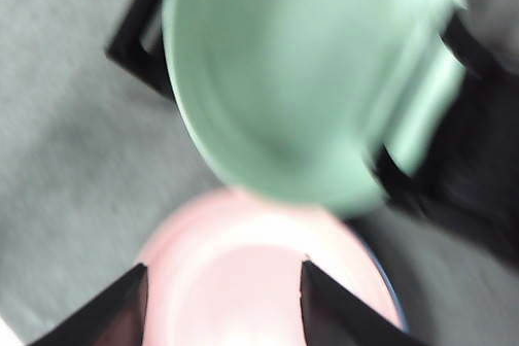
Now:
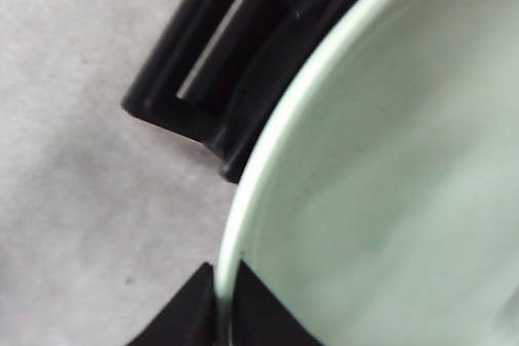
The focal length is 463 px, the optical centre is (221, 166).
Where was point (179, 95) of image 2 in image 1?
[145, 48]
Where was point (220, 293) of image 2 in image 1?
moved
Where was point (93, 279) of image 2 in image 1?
[84, 216]
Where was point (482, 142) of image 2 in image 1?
[308, 8]
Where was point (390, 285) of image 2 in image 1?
[271, 95]
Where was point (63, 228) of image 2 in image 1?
[58, 185]
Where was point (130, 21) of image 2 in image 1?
[105, 29]
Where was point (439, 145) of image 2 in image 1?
[283, 7]
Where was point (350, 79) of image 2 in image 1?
out of view
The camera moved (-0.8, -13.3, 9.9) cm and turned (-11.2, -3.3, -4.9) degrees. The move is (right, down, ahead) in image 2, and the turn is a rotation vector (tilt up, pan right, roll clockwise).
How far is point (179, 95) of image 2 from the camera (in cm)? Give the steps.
Match in image 1: (145, 48)
Lens distortion: small
Corrected for the turn = (145, 48) rotated by (11.2, 3.3, 4.9) degrees = (183, -59)
Shift in y = -59 - 95 = -154 px
Pixels from centre = -59 - 166 = -225 px
Depth = (focal length * move down - pixels from centre * move ahead) / shift = (463 * (-13.3) - (-225) * 9.9) / (-154) = (-6157.9 - (-2227.5)) / (-154) = -3930.4 / (-154) = 25.5 cm
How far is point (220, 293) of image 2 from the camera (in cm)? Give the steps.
Match in image 1: it moved, so can't triangulate
Depth ~ 10.6 cm
